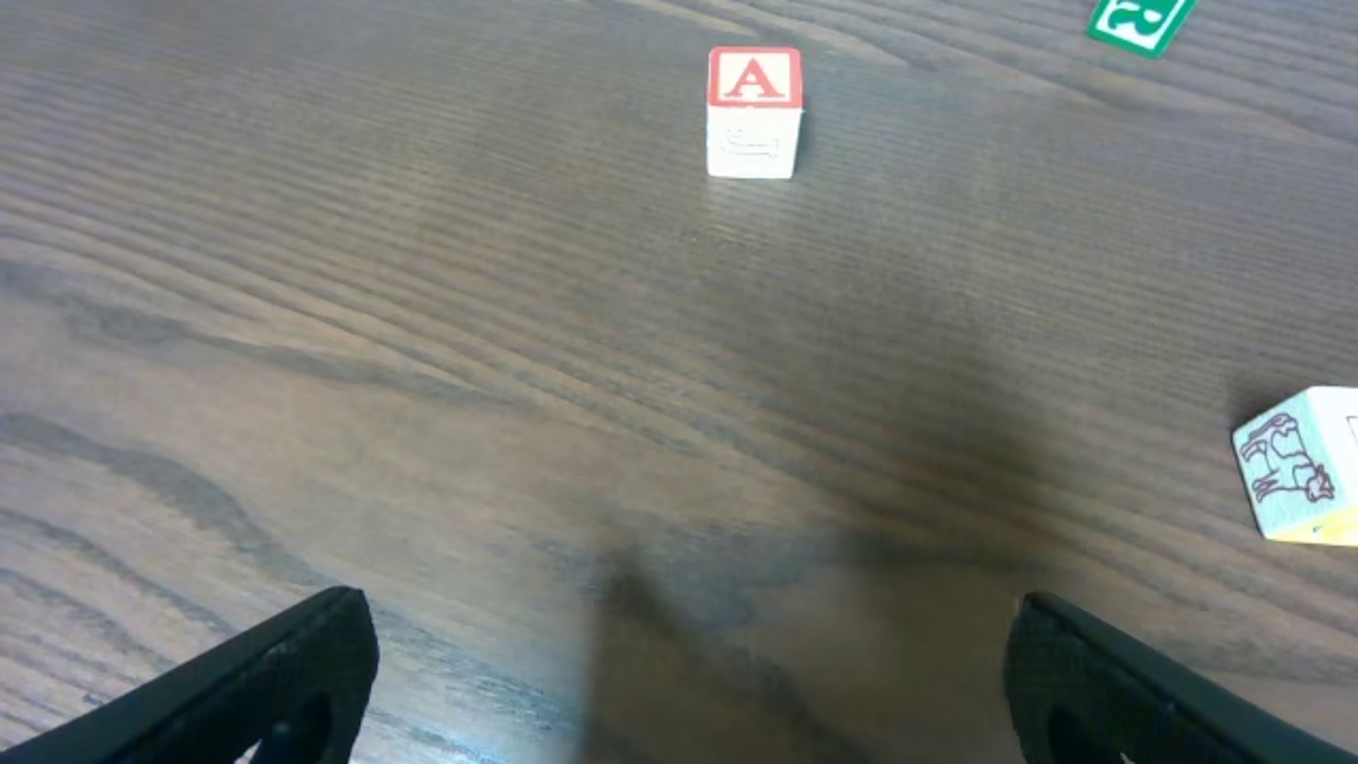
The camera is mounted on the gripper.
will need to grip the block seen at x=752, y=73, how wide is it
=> about 0.029m
